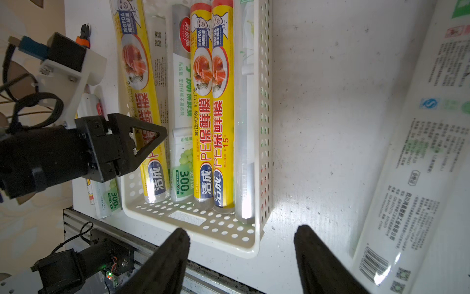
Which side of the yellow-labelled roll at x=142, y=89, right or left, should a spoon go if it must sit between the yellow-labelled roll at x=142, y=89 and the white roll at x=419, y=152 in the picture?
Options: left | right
right

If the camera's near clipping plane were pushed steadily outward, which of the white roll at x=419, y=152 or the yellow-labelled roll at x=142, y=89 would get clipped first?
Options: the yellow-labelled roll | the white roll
the white roll

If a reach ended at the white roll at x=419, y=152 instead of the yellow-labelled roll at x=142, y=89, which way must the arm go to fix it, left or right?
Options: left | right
left

